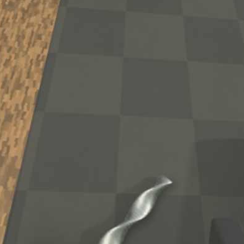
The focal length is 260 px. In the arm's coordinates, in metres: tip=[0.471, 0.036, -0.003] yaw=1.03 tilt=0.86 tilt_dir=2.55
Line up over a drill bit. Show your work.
Drill bit: pixel (120, 231)
Spot straight below the gripper: (98, 237)
Offset right in the picture ≈ 0.009 m
Offset up in the picture ≈ 0.002 m
Picture right, in the arm's axes = (cos(yaw), sin(yaw)) = (cos(1.03), sin(1.03)) = (0.515, 0.857)
Picture up, in the arm's axes = (-sin(yaw), cos(yaw)) = (-0.857, 0.515)
Move = offset right * picture right + offset up * picture up = 0.009 * (0.515, 0.857) + 0.002 * (-0.857, 0.515) = (0.003, 0.009) m
Goal = tip + move = (0.471, 0.036) + (0.003, 0.009) = (0.474, 0.045) m
Length of the move = sqrt(0.003^2 + 0.009^2) = 0.009 m
Lined up before moving (within 0.02 m)? 0.009 < 0.02, so yes
